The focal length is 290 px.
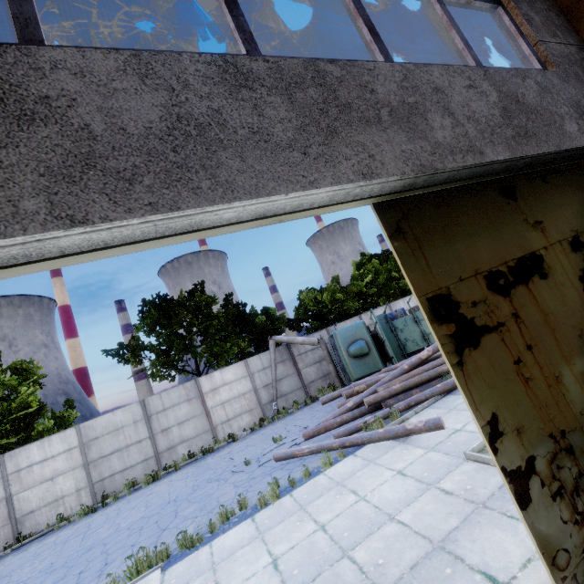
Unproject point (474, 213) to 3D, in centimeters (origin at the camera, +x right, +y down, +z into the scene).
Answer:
(139, -59, 222)

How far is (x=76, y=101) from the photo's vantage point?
49.4 inches

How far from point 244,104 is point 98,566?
11.2m

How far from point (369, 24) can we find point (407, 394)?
1074cm

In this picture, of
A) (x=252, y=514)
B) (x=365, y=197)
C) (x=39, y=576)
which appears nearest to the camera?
(x=365, y=197)

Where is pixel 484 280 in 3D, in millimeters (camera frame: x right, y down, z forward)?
(1336, -79, 2031)

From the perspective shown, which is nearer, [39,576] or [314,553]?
[314,553]

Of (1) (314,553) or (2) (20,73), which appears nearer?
(2) (20,73)

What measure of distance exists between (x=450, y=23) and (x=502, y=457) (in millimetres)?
3607

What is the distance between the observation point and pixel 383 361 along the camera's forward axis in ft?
54.5

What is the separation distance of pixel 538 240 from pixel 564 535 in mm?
1988

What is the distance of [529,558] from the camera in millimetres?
3447

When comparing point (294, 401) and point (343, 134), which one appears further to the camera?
point (294, 401)

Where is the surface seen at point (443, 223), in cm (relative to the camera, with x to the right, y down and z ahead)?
(108, -49, 208)

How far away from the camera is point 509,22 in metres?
3.19

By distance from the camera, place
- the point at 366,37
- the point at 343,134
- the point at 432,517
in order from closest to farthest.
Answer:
the point at 343,134 → the point at 366,37 → the point at 432,517

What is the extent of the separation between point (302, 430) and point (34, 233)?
12.8m

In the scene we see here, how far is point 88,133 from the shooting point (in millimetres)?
1228

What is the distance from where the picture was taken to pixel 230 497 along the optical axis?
8.49m

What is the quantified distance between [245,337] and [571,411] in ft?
66.3

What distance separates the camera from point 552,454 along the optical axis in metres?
1.76

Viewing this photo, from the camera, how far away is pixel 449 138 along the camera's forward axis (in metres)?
2.04

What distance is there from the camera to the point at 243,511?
7.38 m
